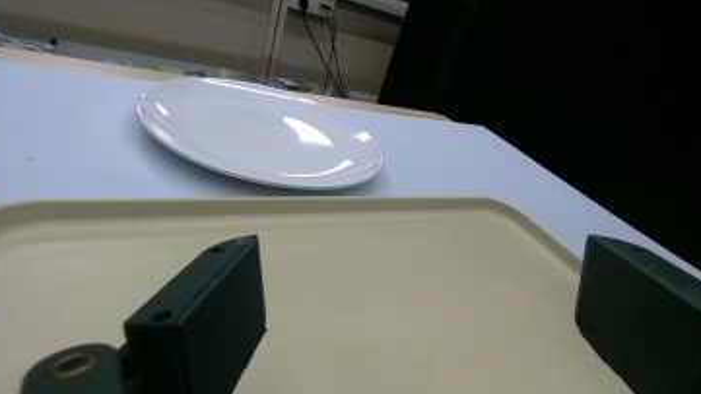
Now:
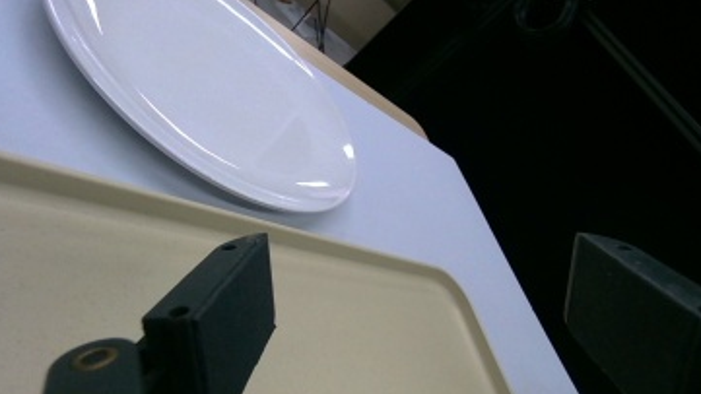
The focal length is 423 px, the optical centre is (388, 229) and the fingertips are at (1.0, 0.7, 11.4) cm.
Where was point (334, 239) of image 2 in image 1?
[378, 197]
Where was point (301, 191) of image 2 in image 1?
[339, 174]
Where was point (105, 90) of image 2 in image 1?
[179, 148]
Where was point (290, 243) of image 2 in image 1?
[340, 206]
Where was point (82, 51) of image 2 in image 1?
[159, 132]
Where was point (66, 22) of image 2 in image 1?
[147, 120]
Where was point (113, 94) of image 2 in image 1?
[185, 150]
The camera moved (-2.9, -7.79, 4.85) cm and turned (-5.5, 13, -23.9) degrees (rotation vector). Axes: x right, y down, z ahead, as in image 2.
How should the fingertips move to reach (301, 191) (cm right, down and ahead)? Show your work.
Match in image 1: (339, 174)
Lens distortion: small
Corrected for the turn = (339, 174) rotated by (5.5, -13, 23.9) degrees = (276, 93)
Shift in y = 93 - 191 = -98 px
Pixels from centre = 93 - 229 = -136 px
Depth = (focal length * move down - pixels from centre * move ahead) / shift = (423 * (-7.79) - (-136) * 4.85) / (-98) = (-3295.17 - (-659.6)) / (-98) = -2635.57 / (-98) = 26.9 cm
Right of the camera = (x - centre x) * depth / focal length = (301 - 388) * 26.9 / 423 = -5.5 cm
Down from the camera = (y - centre y) * depth / focal length = (191 - 229) * 26.9 / 423 = -2.4 cm
Offset = (right, down, depth) - fingertips = (-5.5, -2.4, 26.9) - (1.0, 0.7, 11.4) = (-6.5, -3.1, 15.5) cm
Between the fingers? no
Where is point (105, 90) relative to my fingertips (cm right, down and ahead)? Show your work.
Match in image 1: (179, 148)
Lens distortion: small
Corrected for the turn = (179, 148) rotated by (5.5, -13, 23.9) degrees = (108, -25)
Shift in y = -25 - 90 = -115 px
Pixels from centre = -25 - 229 = -254 px
Depth = (focal length * move down - pixels from centre * move ahead) / shift = (423 * (-7.79) - (-254) * 4.85) / (-115) = (-3295.17 - (-1231.9)) / (-115) = -2063.27 / (-115) = 17.9 cm
Right of the camera ≈ -12.1 cm
Down from the camera ≈ -6.0 cm
Offset = (right, down, depth) - fingertips = (-12.1, -6.0, 17.9) - (1.0, 0.7, 11.4) = (-13.1, -6.7, 6.5) cm
Between the fingers? no
